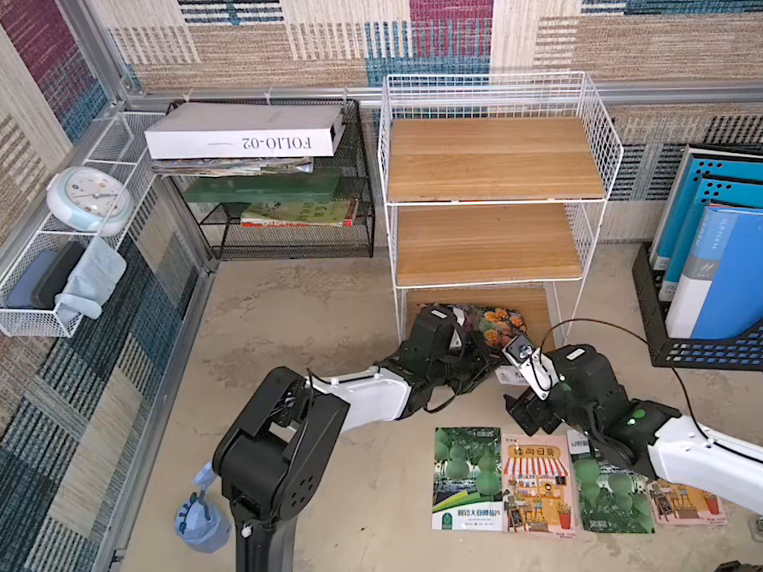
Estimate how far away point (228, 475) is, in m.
0.53
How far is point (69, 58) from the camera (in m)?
0.84
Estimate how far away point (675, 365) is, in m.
1.01
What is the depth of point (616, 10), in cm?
86.8
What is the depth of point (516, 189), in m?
0.73
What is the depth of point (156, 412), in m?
1.04
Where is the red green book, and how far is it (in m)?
(324, 213), 1.028 m
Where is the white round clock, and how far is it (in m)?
(89, 199), 0.760 m
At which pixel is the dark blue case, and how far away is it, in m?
(45, 275), 0.665 m
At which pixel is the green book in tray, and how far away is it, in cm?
(319, 187), 103.3 cm
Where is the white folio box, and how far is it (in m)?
(258, 131), 0.807 m
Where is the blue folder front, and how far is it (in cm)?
(744, 267), 88.9 cm
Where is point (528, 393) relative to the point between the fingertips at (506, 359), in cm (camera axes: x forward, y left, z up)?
-16.8, -1.3, -3.2
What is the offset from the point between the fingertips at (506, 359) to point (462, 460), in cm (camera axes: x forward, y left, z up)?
-3.2, 7.7, -16.8
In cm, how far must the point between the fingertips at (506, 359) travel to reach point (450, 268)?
19.9
